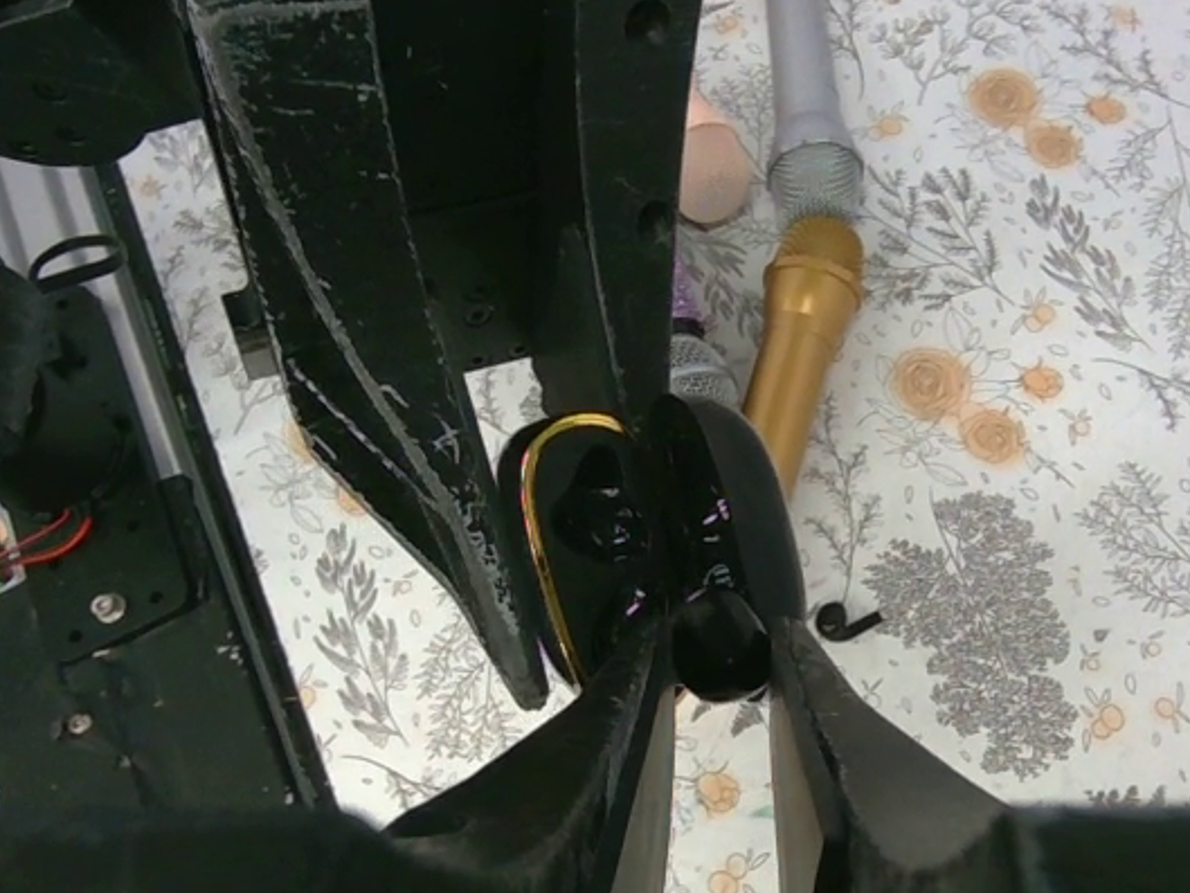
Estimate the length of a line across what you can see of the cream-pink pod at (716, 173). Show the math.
Actual size ≈ 5.5 cm
Opposite edges: (713, 224), (721, 110)
Size in the image = √((721 - 713)² + (224 - 110)²) = 114 px
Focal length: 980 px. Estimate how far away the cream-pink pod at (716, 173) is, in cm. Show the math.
Depth = focal length · actual size / size in the image = 980 · 5.5 / 114 = 47.3 cm
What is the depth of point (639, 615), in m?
0.16
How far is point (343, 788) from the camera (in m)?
0.43
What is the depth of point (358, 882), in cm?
3.5
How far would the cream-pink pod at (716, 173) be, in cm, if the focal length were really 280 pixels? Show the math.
Depth = focal length · actual size / size in the image = 280 · 5.5 / 114 = 13.5 cm
